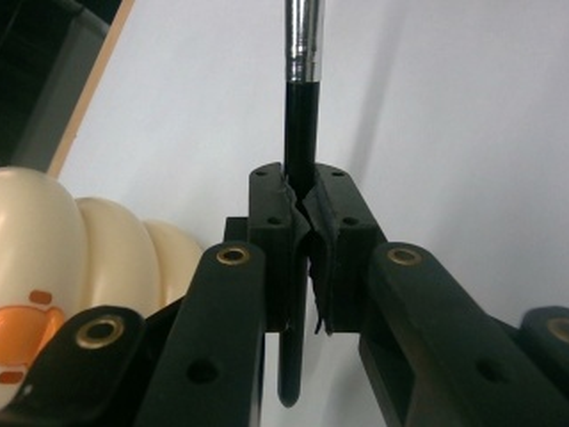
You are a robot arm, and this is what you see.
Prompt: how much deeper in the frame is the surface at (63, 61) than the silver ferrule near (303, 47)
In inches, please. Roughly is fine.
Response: 58 in

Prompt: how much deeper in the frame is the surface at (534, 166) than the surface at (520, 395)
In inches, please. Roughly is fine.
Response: 3 in

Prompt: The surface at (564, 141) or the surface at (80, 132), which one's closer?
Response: the surface at (564, 141)

